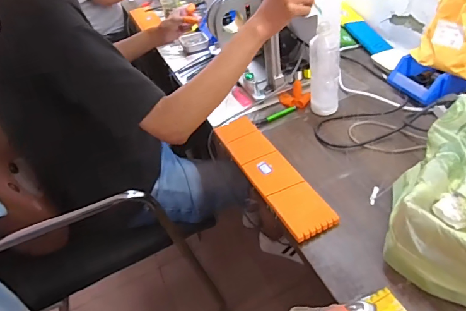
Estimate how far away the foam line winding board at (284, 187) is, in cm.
74.1
